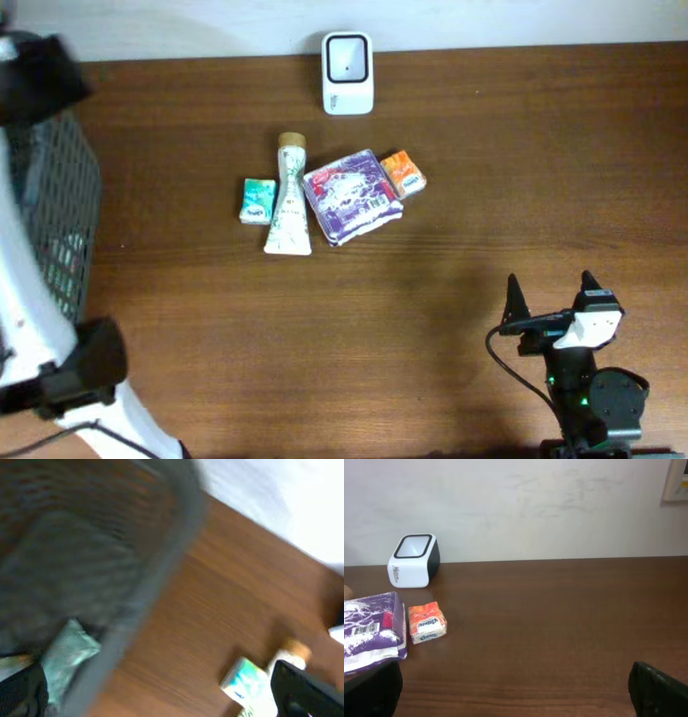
> Give the depth of the green packet at (68,658) relative to the camera. Spell it out.
thirty-six centimetres
> How far ahead of the fingertips, in the direction they point, is the basket at (175,554)? Spell it out.
twelve centimetres
> In image space from the wrist cam, does the gripper go up or down toward the basket at (175,554)?
up
> What's the left-right separation from the fingertips to the green packet at (68,658)? Spell it out.
fourteen centimetres left
> Does the end effector have to travel left to line up with the basket at (175,554)? (Y/N)
N
